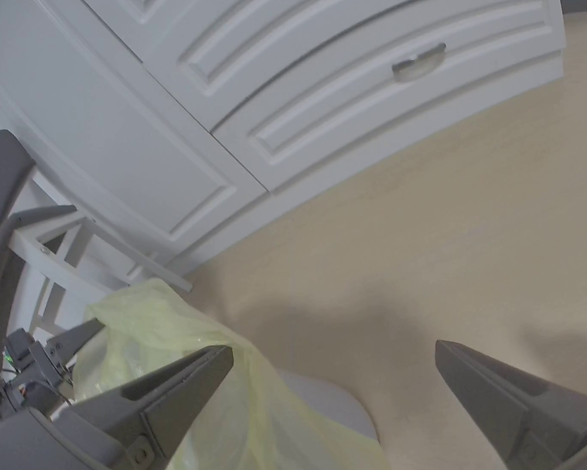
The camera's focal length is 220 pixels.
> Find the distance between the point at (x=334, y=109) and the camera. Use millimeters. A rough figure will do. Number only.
370
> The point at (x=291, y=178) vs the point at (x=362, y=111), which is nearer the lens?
point at (x=362, y=111)
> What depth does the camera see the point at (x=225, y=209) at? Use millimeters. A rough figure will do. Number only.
555
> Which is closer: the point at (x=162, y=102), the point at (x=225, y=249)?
point at (x=162, y=102)
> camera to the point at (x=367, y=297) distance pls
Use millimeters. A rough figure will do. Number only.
308
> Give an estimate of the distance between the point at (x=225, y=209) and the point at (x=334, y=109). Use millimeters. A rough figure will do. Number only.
347
